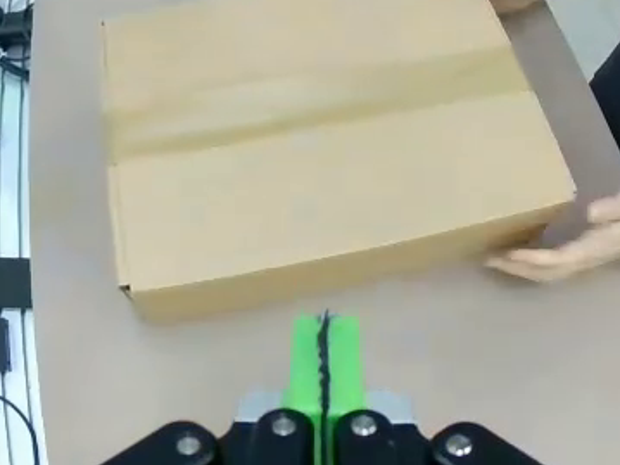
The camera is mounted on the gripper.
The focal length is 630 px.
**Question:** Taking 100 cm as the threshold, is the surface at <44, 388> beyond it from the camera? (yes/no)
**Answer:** No.

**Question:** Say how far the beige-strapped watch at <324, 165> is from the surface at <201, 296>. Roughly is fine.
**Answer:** This photo doesn't show any beige-strapped watch.

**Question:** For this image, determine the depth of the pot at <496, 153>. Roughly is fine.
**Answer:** I can't tell, because I don't see any pot.

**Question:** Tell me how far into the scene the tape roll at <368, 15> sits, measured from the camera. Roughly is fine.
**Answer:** No tape roll in view, so I can't say.

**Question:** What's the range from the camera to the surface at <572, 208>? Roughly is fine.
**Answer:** Approx. 57 cm.

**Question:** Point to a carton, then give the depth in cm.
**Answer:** <325, 133>, 46 cm

